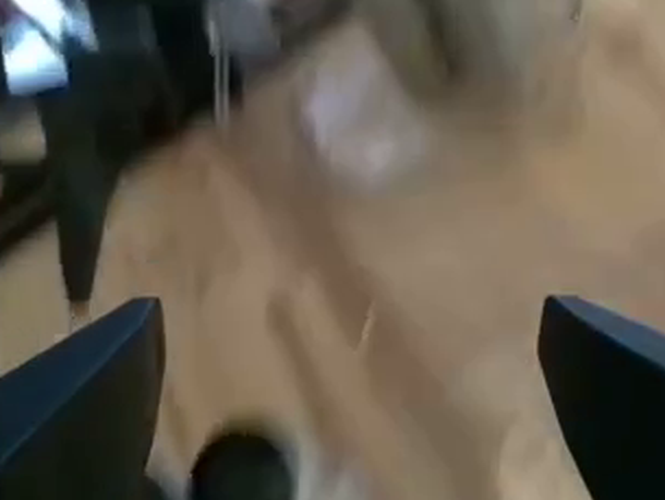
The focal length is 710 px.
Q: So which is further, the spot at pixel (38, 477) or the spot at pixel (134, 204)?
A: spot at pixel (134, 204)
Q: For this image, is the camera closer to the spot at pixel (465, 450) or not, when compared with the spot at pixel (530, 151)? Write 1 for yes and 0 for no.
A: 1
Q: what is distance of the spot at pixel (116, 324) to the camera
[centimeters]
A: 9.3
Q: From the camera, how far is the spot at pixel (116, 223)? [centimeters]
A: 65.4
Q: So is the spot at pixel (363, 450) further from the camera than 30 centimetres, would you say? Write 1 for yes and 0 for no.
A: 1
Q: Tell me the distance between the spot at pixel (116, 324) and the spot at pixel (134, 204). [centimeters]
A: 58.8
